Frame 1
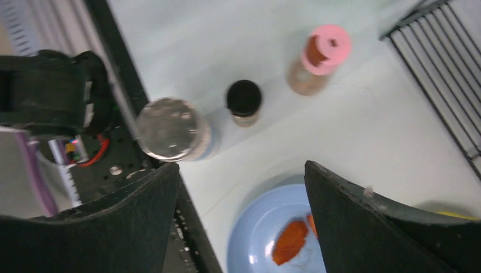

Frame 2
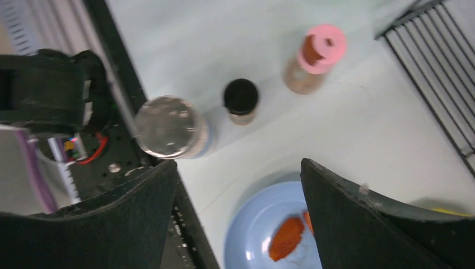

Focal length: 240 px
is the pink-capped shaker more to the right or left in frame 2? right
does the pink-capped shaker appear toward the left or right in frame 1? right
